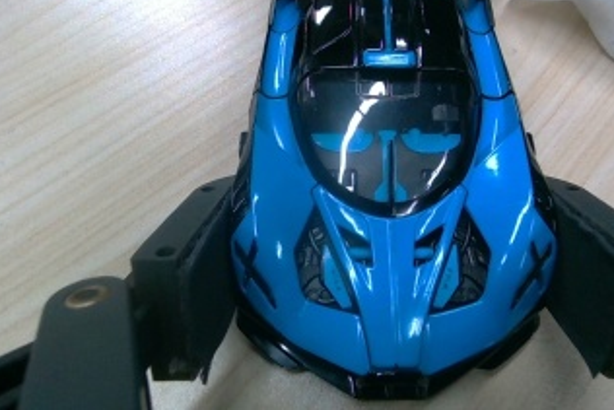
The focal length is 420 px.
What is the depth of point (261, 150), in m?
0.083
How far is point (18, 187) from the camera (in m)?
0.115
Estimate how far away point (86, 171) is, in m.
0.118
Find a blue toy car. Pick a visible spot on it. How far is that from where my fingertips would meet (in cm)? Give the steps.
Where the fingertips would meet: pixel (380, 205), depth ~ 11.4 cm
Blue toy car: pixel (393, 226), depth ~ 7.6 cm
Forward = object depth - fingertip depth = 7.6 - 11.4 = -3.8 cm
Right of the fingertips ~ -0.1 cm
Down from the fingertips ~ 0.1 cm
Total distance = sqrt(forward**2 + right**2 + down**2) = sqrt((-3.8)**2 + (-0.1)**2 + 0.1**2) = 3.8 cm
